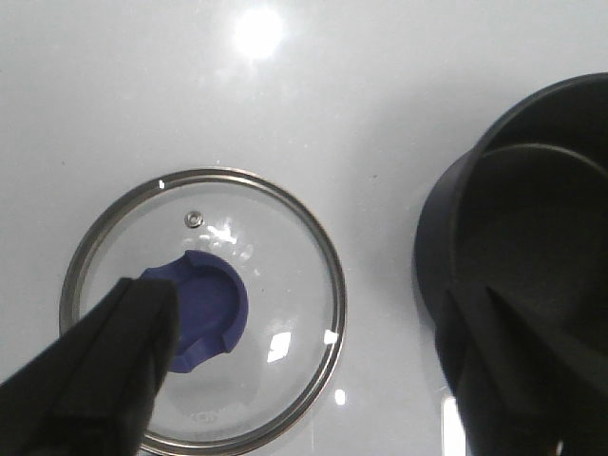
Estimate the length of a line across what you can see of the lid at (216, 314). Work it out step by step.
Real size ≈ 17.5 cm
Endpoints: (130, 192), (292, 422)
Apparent size = √((292 − 130)² + (422 − 192)²) = 281 px
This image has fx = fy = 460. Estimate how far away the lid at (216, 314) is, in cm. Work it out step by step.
Depth = focal length × real size ÷ apparent size = 460 × 17.5 ÷ 281 = 28.6 cm
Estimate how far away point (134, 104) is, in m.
0.31
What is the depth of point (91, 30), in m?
0.32
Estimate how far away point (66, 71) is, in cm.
31.5
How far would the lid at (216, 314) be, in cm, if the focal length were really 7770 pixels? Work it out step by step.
Depth = focal length × real size ÷ apparent size = 7770 × 17.5 ÷ 281 = 483.9 cm
